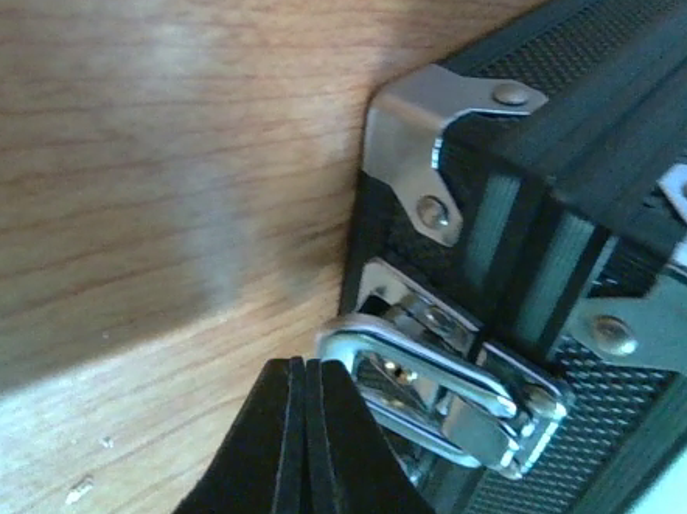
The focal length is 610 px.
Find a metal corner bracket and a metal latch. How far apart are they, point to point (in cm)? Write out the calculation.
Metal corner bracket: at (409, 117), depth: about 9.6 cm
Metal latch: at (440, 385), depth: about 10.4 cm
Gap in the image plane: about 4.6 cm
Depth gap = 10.4 - 9.6 = 0.8 cm
Total distance = sqrt(gap in the image plane^2 + depth gap^2) = sqrt(4.6^2 + 0.8^2) = 4.7 cm
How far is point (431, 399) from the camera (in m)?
0.107
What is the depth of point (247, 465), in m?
0.061
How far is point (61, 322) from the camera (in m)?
0.074
